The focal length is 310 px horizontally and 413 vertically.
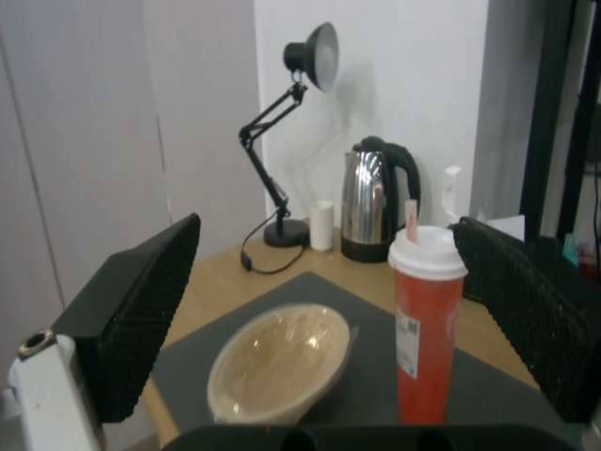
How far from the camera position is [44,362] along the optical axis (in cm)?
6.3

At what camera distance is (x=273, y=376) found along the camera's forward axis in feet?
1.417

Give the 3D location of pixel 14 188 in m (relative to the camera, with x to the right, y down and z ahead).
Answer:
(-0.916, -0.088, 0.958)

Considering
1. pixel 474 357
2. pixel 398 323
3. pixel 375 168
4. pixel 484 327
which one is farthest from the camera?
pixel 375 168

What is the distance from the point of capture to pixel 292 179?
119.3 centimetres

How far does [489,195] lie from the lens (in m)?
0.750

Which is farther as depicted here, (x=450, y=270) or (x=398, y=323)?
(x=398, y=323)

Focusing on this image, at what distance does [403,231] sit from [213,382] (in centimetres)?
26.8

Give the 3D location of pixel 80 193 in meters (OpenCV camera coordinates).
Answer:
(-0.765, -0.082, 1.039)

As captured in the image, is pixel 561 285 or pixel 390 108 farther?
pixel 390 108

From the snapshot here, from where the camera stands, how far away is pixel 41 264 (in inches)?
40.61

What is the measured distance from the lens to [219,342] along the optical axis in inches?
21.52

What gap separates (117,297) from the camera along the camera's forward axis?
0.252ft

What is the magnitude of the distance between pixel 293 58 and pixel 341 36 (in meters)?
0.215

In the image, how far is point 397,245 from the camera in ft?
1.146

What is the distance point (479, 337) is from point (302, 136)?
0.756m

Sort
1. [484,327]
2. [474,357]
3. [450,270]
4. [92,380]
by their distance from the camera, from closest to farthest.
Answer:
[92,380], [450,270], [474,357], [484,327]

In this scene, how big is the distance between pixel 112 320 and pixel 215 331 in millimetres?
534

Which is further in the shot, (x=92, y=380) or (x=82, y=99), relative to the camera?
(x=82, y=99)

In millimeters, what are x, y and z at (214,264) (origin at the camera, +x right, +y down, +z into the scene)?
(-236, 80, 818)

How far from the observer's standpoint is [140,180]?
1.118 metres

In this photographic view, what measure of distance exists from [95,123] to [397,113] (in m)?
0.975

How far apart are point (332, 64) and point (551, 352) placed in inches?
30.06
